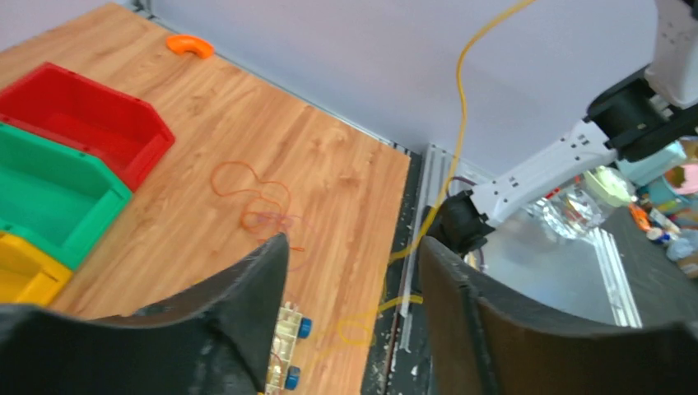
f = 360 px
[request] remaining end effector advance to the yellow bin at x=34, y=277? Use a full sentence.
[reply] The approach-axis offset between the TCP and the yellow bin is 8.8 cm.
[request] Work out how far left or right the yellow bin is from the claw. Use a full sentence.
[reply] The left/right displacement of the yellow bin relative to the tool tip is 33.5 cm to the left.
